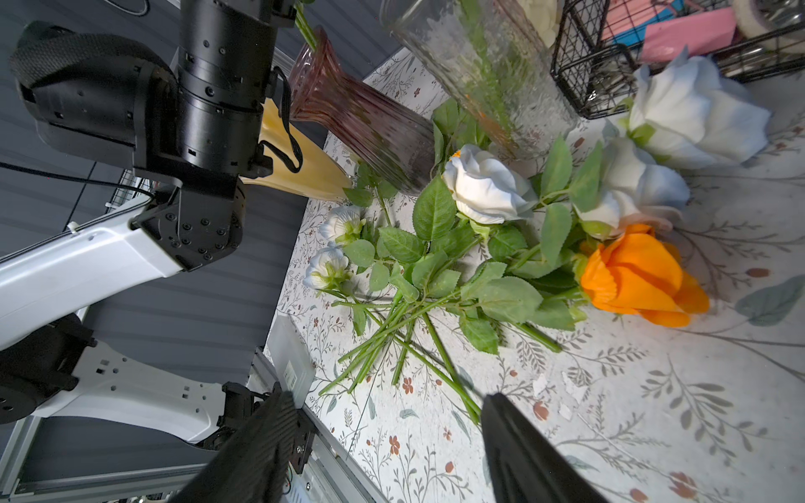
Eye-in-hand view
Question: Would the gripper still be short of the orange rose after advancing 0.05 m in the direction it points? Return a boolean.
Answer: True

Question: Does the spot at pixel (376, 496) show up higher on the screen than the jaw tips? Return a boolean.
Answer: False

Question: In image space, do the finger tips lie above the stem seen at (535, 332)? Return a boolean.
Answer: False

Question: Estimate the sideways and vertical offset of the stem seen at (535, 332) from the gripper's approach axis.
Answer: 0.124 m to the right, then 0.084 m down

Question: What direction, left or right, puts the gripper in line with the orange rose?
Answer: Right

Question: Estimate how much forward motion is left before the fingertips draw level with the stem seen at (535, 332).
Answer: 0.127 m

